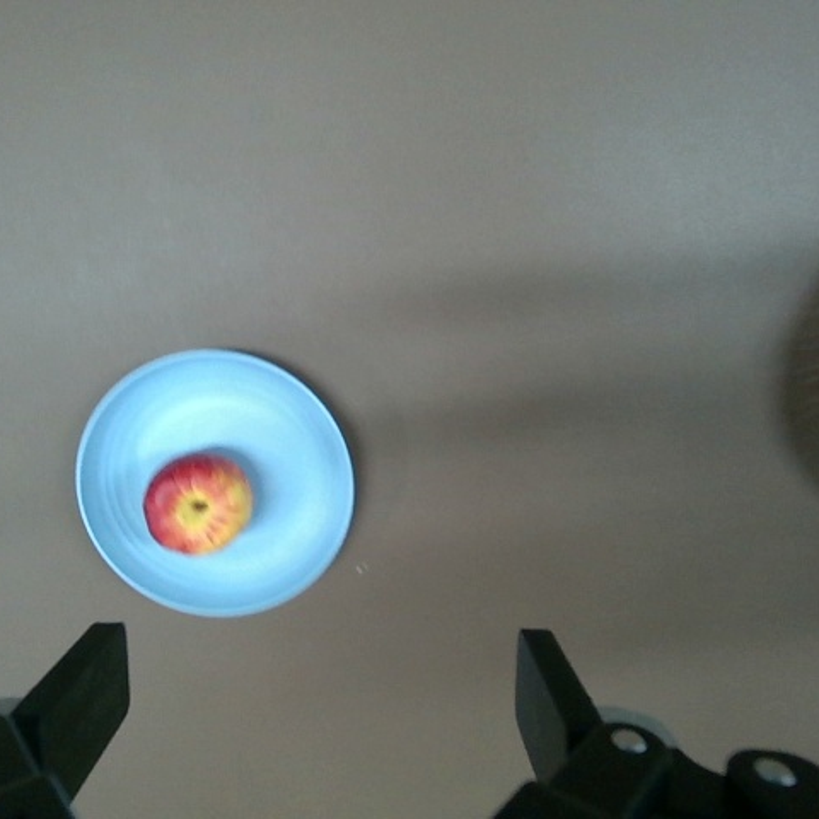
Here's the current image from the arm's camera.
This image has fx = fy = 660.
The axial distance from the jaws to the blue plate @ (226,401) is 32.5 cm.
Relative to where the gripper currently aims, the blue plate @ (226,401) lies 9.2 cm left and 4.5 cm up.
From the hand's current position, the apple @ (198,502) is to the left.
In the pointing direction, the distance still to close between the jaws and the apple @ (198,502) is 27.5 cm.
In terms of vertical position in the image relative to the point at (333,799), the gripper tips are further up.
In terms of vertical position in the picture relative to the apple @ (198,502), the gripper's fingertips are further down.
